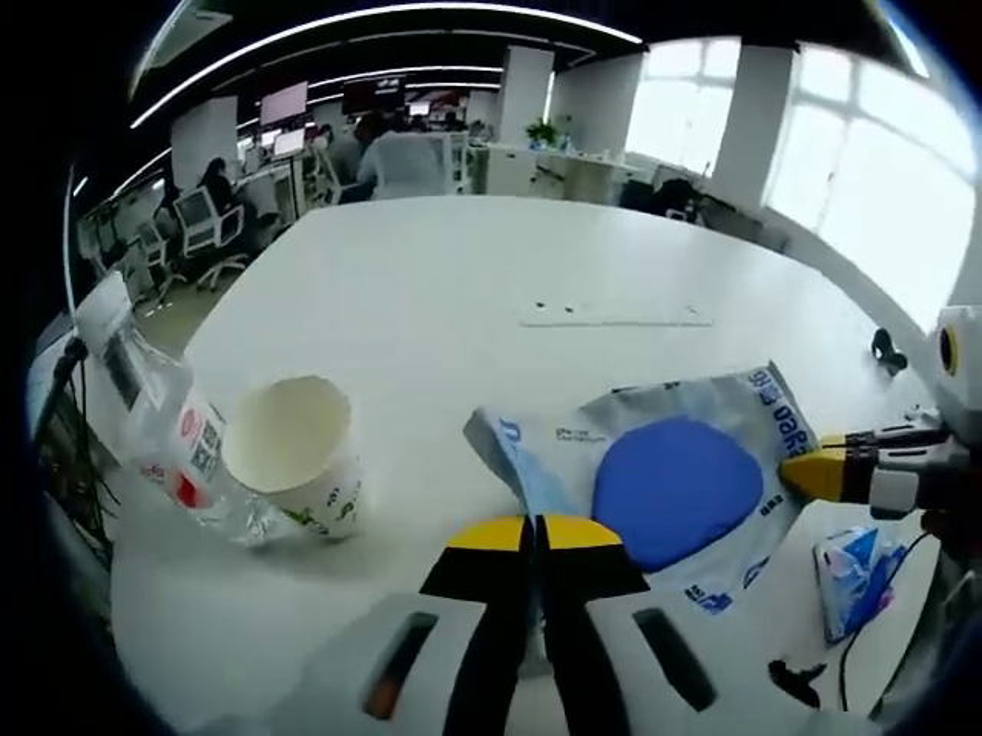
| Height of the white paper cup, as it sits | 8.0 cm. |
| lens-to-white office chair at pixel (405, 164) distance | 149.7 cm. |
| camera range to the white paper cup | 12.3 cm. |
